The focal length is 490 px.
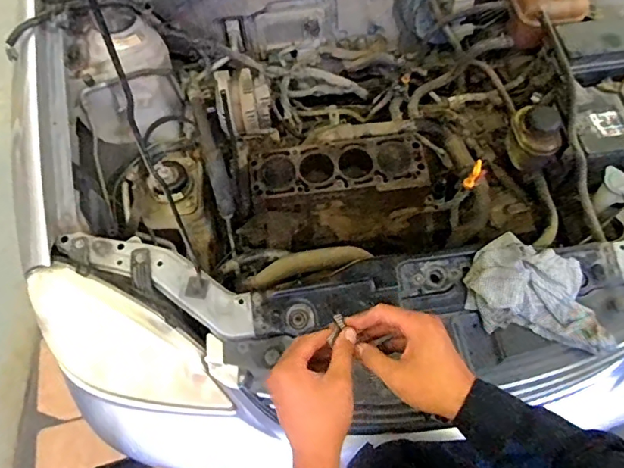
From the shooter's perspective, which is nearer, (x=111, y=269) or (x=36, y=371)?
(x=111, y=269)

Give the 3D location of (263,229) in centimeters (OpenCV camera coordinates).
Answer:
(-11.4, -1.0, 115.6)

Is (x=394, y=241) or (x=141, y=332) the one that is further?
(x=394, y=241)

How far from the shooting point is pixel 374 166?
1.180 m

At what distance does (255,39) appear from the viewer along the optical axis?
1.342 meters

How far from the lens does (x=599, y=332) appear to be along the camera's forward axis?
818mm

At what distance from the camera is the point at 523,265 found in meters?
0.836

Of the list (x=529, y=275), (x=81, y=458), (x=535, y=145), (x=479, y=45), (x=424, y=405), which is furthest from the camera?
(x=81, y=458)

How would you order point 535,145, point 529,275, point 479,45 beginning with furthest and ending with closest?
point 479,45
point 535,145
point 529,275

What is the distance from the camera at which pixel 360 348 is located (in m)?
0.536

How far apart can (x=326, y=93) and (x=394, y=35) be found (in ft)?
0.850

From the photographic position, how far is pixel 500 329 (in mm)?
850

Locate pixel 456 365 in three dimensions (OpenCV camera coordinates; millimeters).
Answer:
(145, 132, 493)

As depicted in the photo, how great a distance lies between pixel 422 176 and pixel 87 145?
2.506 feet

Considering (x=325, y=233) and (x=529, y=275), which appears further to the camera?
(x=325, y=233)

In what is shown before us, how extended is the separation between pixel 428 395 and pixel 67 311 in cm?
65.5

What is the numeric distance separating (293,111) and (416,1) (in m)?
0.440

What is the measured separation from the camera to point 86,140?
1.088 meters

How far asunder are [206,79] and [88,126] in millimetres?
321

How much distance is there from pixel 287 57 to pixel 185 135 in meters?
0.375

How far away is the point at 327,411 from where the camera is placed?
18.85 inches

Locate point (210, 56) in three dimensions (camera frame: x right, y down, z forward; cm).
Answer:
(-26.2, -45.7, 127.4)

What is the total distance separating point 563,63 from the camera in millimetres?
1032
